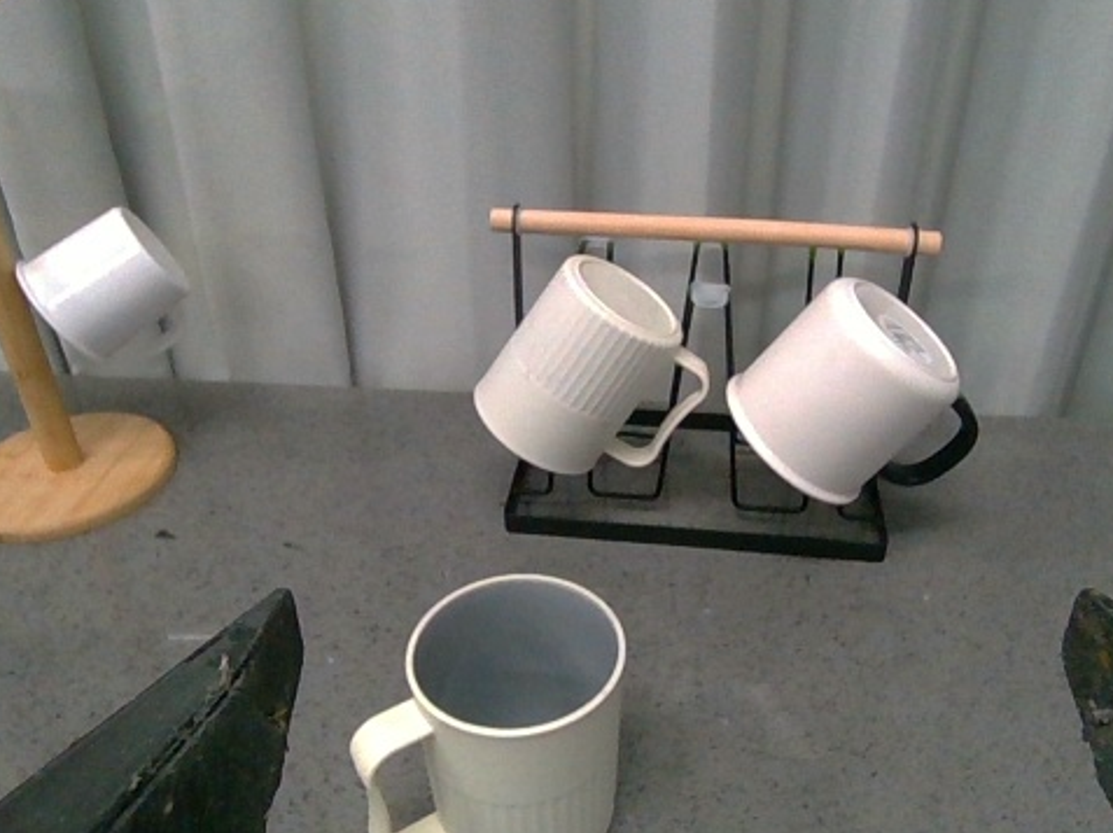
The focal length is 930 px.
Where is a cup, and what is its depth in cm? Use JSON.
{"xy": [516, 661], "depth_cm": 40.9}
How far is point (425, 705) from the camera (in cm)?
32.9
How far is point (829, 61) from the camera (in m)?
0.597
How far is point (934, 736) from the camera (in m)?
0.431
